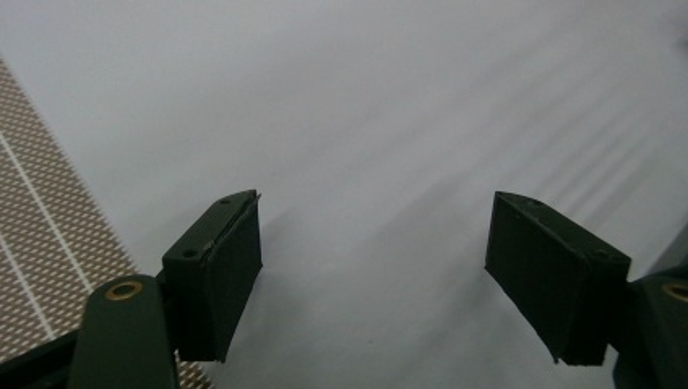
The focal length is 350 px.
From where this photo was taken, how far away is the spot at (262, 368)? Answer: 0.098 meters
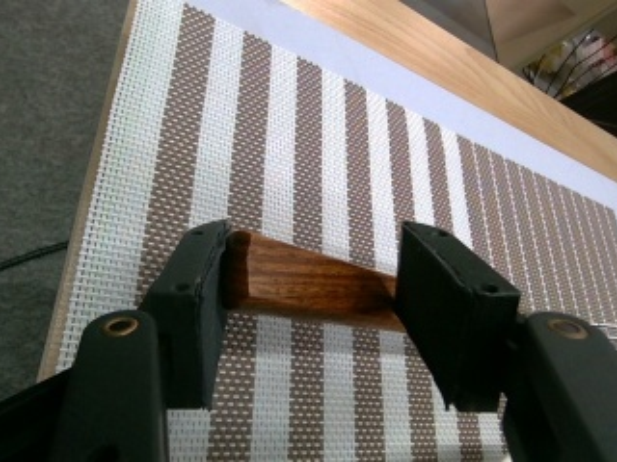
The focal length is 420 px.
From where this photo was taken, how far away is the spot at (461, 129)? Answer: 0.214 meters
